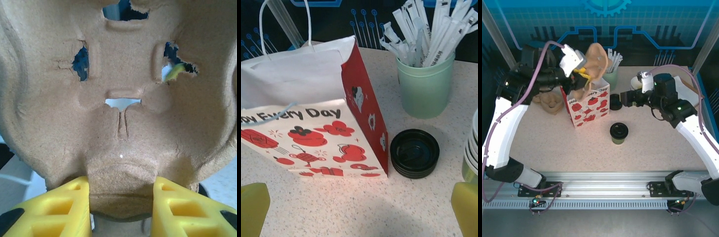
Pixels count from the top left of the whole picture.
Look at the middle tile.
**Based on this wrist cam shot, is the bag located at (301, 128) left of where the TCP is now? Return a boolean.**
true

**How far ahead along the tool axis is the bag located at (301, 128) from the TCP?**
about 16.2 centimeters

